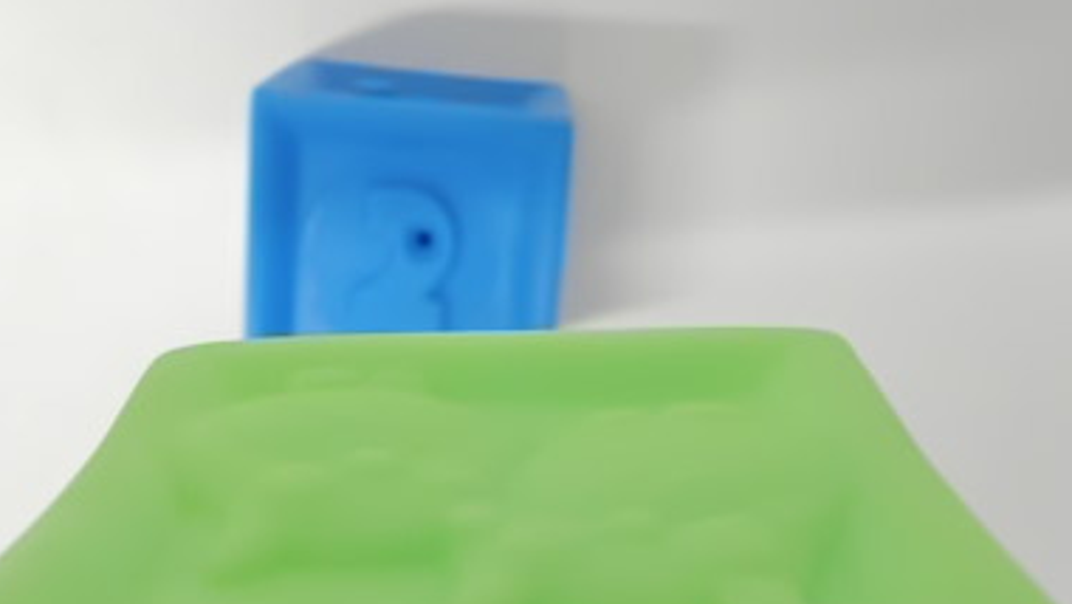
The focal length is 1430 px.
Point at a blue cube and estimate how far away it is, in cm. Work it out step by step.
Position in the image: (410, 193)
Edges: (252, 197), (568, 197)
Span in pixels = 568 - 252 = 316 px
Actual span: about 5.3 cm
Depth = focal length * actual span / span in pixels = 1430 * 5.3 / 316 = 24.0 cm
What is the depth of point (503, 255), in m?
0.243
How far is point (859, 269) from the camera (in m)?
0.293
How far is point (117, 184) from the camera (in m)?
0.292
